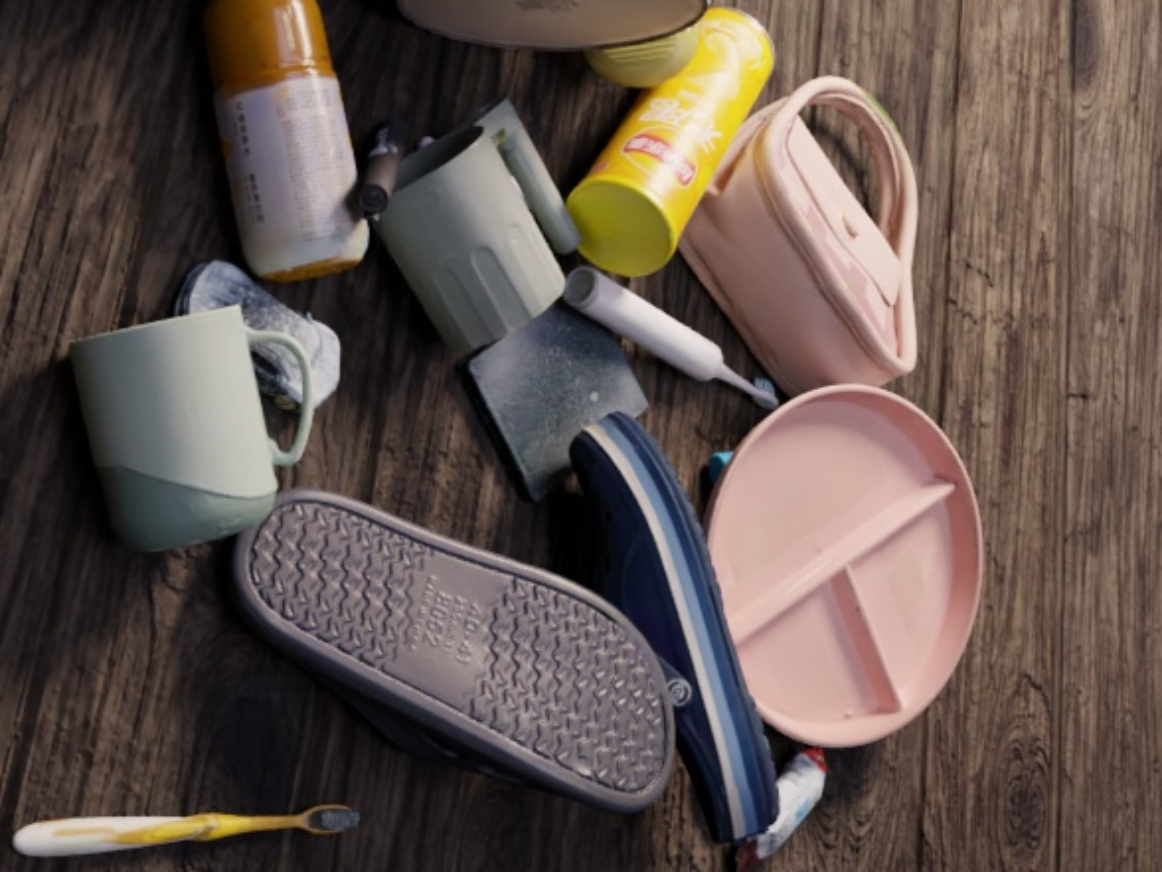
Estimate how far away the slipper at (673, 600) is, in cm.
105.4
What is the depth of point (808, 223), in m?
1.220
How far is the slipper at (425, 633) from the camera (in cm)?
96.9
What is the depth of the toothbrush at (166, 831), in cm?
87.7
